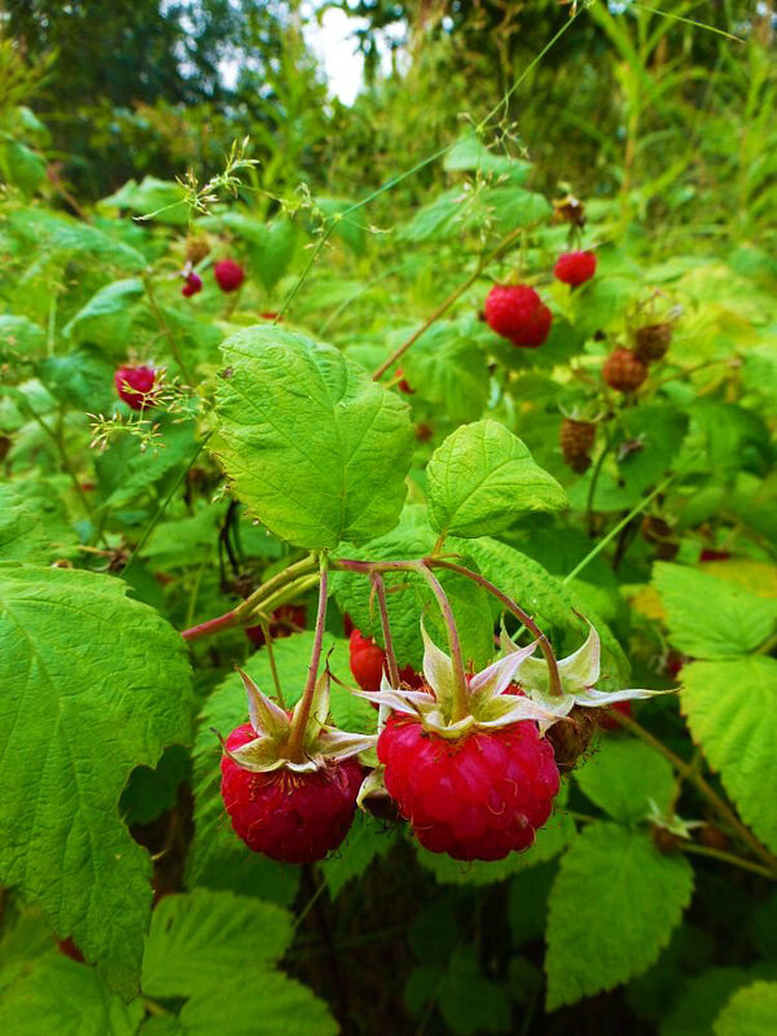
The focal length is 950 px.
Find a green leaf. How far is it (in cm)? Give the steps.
Pixel: (310, 439)
Edge pixels: (235, 336), (377, 532)
Size in the image = √((377 - 235)² + (532 - 336)²) = 242 px
Actual size ≈ 2.4 cm
Distance from the camera = focal length × actual size / size in the image = 950 × 2.4 / 242 = 9.4 cm
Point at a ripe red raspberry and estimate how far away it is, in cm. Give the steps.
Pixel: (470, 786)
Edge pixels: (378, 758), (552, 804)
Size in the image = √((552 - 378)² + (804 - 758)²) = 180 px
Actual size ≈ 1.5 cm
Distance from the camera = focal length × actual size / size in the image = 950 × 1.5 / 180 = 7.9 cm
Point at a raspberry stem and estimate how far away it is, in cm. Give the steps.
Pixel: (311, 676)
Edge pixels: (293, 762), (324, 552)
Size in the image = √((324 - 293)² + (762 - 552)²) = 212 px
Actual size ≈ 1.9 cm
Distance from the camera = focal length × actual size / size in the image = 950 × 1.9 / 212 = 8.5 cm
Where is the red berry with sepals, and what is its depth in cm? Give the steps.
Pixel: (290, 778)
Edge pixels: (294, 863), (324, 672)
Size in the image = √((324 - 294)² + (863 - 672)²) = 193 px
Actual size ≈ 1.8 cm
Distance from the camera = focal length × actual size / size in the image = 950 × 1.8 / 193 = 8.9 cm
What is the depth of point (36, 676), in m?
0.085
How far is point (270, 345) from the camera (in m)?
0.093
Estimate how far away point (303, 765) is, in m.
0.086
